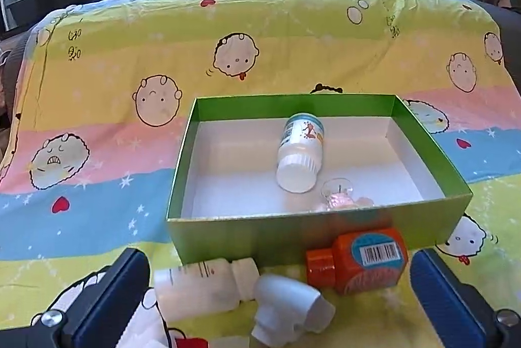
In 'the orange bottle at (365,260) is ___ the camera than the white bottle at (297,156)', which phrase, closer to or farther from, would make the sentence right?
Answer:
Closer to
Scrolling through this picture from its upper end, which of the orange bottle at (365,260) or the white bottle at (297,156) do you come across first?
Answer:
The white bottle
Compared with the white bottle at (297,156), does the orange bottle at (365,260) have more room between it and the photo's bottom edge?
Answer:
No
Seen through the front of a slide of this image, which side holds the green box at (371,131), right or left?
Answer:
Right
